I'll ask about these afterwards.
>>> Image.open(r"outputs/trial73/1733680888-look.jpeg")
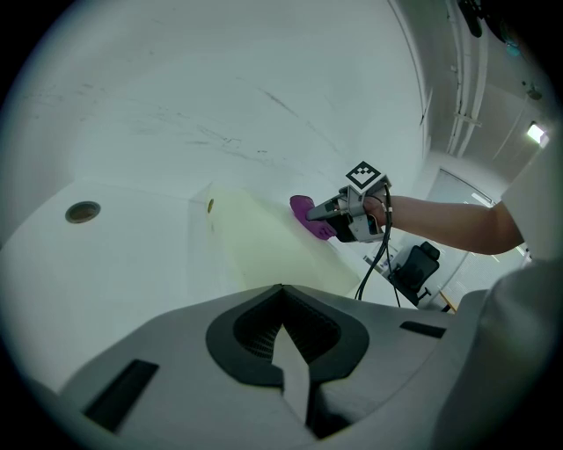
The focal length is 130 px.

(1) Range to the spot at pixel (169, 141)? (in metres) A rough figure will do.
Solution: 0.20 m
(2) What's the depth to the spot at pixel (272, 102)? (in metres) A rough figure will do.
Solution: 0.26 m
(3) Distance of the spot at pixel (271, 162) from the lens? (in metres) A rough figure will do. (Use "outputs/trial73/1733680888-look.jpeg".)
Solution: 0.35 m
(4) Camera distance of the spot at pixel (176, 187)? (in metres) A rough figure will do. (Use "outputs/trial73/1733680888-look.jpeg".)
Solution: 0.25 m
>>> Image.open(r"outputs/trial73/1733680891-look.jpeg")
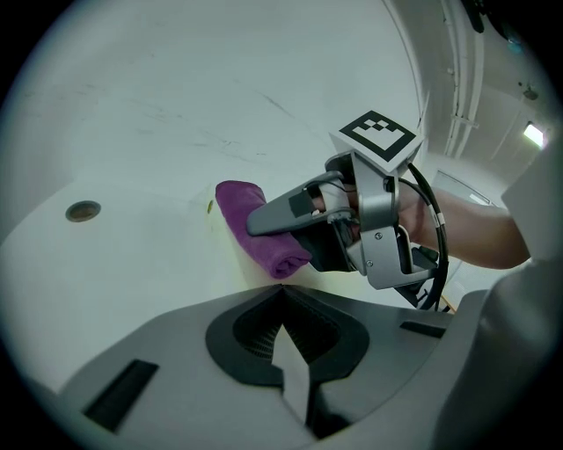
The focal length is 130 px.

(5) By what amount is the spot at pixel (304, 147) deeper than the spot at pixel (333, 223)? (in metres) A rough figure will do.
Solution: 0.24 m
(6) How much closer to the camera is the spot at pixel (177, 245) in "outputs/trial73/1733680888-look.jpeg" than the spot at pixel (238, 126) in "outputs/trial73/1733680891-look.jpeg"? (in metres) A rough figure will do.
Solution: 0.08 m
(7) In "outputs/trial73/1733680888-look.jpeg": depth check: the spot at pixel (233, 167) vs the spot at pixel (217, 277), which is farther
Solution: The spot at pixel (233, 167)
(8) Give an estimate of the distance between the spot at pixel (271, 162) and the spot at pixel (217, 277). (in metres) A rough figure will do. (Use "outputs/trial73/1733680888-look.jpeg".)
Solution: 0.31 m
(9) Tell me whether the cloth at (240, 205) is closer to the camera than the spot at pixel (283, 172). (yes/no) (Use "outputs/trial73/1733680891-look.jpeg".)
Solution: Yes
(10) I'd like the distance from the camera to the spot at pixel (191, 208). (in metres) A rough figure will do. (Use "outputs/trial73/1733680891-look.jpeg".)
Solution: 0.28 m
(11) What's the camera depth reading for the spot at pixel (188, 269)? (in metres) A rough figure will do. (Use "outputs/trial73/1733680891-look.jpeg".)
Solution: 0.16 m
